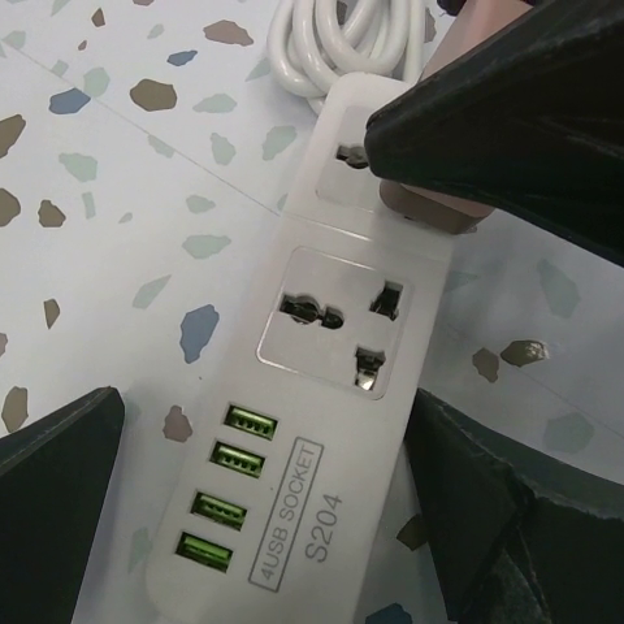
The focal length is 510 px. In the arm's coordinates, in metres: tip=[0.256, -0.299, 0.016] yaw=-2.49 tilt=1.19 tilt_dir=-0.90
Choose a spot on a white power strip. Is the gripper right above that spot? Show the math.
White power strip: pixel (268, 532)
Where the gripper would land: (261, 399)
Gap right in the picture ~ 0.005 m
Gap up in the picture ~ -0.035 m
Picture right, in the arm's axes = (cos(yaw), sin(yaw)) = (cos(-2.49), sin(-2.49)) = (-0.795, -0.606)
Picture up, in the arm's axes = (-sin(yaw), cos(yaw)) = (0.606, -0.795)
Move = gap right * picture right + gap up * picture up = 0.005 * (-0.795, -0.606) + (-0.035) * (0.606, -0.795) = (-0.025, 0.025) m
Goal = tip + move = (0.256, -0.299) + (-0.025, 0.025) = (0.231, -0.274) m
Length of the move = sqrt((-0.025)**2 + 0.025**2) = 0.035 m
Lined up (within 0.02 m)? 0.035 >= 0.02, so no
